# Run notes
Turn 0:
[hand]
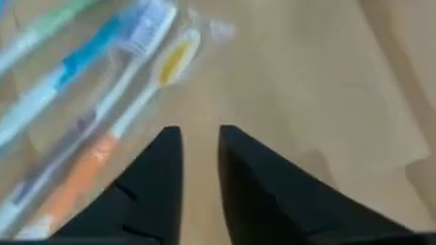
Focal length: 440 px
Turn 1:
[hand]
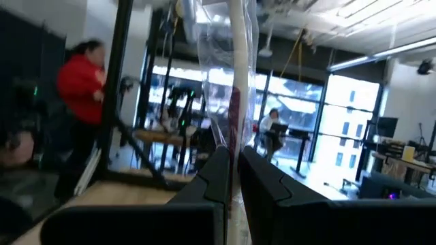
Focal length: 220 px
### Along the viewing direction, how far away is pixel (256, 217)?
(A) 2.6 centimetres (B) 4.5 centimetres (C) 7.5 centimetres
C

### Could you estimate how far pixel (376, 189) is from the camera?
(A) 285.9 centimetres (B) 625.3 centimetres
A

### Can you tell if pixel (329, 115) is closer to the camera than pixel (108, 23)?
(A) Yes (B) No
B

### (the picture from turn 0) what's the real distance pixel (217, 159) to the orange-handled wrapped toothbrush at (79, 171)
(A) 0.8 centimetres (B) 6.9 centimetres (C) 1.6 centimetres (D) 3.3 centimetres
B

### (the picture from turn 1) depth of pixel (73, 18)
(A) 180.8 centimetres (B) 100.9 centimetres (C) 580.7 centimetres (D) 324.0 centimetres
D

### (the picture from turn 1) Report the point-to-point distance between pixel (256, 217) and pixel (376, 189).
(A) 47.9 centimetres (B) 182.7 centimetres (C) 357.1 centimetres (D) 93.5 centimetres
C

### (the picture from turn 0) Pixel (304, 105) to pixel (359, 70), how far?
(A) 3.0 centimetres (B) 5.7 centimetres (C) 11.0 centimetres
A

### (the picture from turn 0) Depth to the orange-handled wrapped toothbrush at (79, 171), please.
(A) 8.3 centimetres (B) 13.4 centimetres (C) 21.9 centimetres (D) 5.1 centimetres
C

